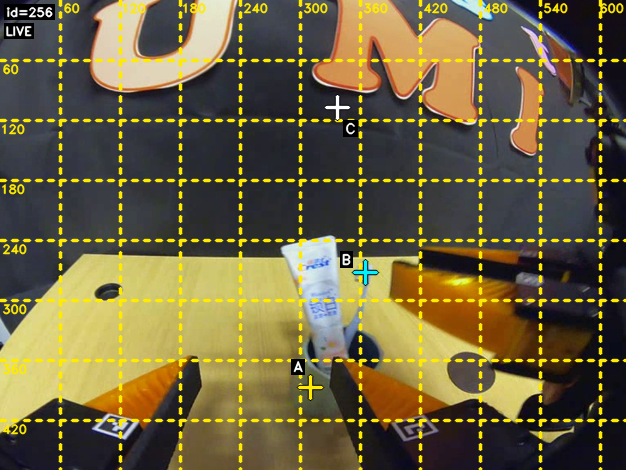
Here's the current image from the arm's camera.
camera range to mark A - 19.7 centimeters
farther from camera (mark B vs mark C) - Mark C
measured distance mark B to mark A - 14.6 centimeters
